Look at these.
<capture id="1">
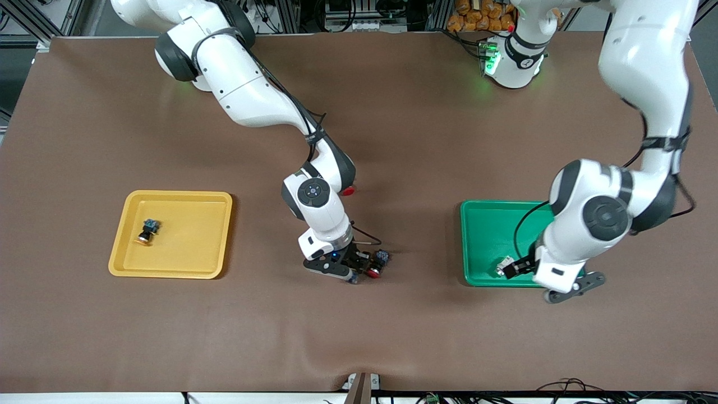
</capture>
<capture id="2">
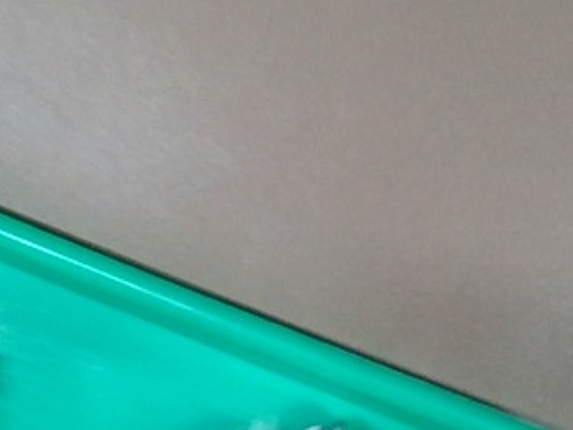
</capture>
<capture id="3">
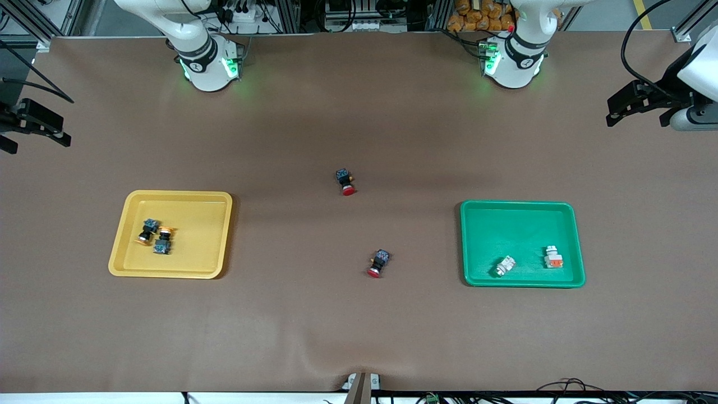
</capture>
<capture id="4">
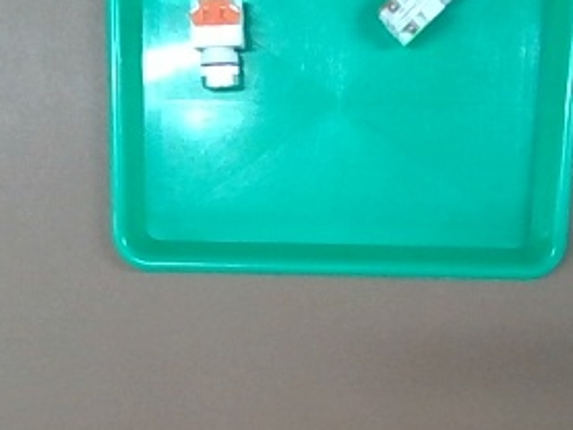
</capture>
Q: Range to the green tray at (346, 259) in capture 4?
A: 60.4 cm
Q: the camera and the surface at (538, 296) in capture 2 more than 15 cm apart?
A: Yes
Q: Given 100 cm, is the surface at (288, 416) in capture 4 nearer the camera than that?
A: Yes
